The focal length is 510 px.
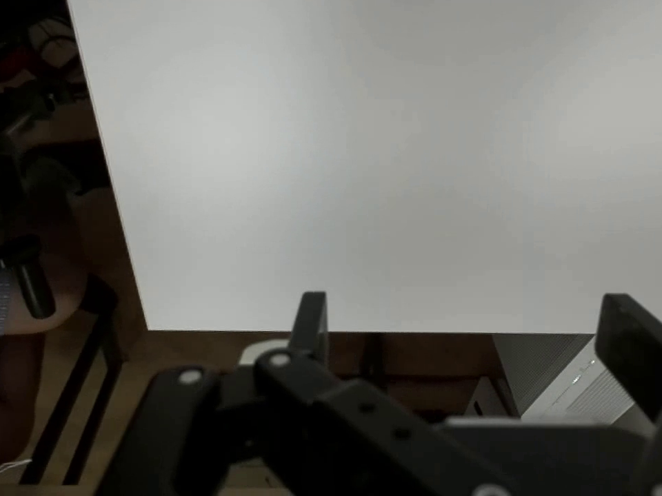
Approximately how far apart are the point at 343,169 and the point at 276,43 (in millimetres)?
129

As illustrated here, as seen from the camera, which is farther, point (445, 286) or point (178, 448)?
point (445, 286)

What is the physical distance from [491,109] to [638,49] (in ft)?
0.44

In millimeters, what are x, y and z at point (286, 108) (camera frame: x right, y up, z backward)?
(-39, 124, -455)

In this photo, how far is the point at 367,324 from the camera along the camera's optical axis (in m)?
0.62

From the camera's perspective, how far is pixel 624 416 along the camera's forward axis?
1.23m

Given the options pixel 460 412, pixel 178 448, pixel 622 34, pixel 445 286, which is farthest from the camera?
pixel 460 412

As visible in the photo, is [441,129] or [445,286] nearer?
[441,129]

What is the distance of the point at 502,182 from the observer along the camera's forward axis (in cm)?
50.2

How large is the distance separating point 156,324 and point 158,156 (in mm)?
228

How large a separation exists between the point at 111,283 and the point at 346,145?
1348mm

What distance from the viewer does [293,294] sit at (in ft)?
1.94

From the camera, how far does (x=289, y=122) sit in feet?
1.52

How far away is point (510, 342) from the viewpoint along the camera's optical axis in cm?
125.3

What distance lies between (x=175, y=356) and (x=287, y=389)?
70.76 inches

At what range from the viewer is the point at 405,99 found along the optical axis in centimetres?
45.0

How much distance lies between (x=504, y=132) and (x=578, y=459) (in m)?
0.43

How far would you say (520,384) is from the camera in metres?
1.19

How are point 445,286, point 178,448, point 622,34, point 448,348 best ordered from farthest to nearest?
point 448,348
point 445,286
point 622,34
point 178,448

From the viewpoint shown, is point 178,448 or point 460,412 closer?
point 178,448

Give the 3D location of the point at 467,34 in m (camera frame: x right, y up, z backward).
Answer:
(0.114, 0.178, -0.416)

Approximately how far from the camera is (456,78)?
1.439 feet

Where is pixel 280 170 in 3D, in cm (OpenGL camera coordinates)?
(-4.8, 7.5, -49.3)
